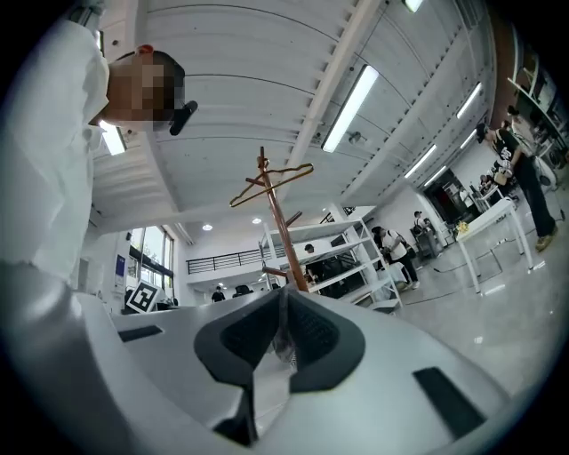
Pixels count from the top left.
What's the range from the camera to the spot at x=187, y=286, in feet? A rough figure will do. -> 20 ft.
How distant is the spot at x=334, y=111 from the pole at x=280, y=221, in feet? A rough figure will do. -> 7 ft.
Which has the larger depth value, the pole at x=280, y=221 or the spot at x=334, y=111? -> The spot at x=334, y=111.
